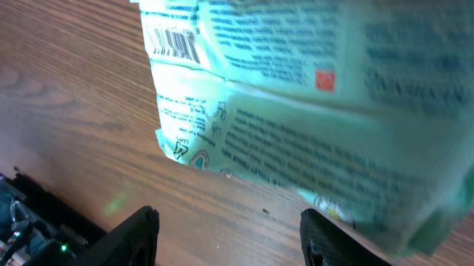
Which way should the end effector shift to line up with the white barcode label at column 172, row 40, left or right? left
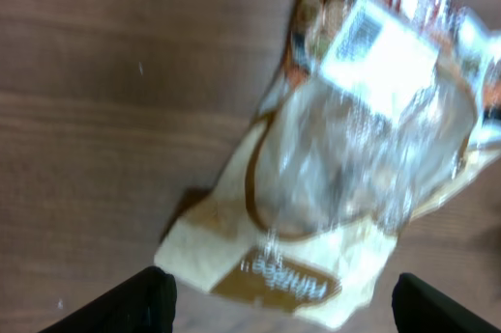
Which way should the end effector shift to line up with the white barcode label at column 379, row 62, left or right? right
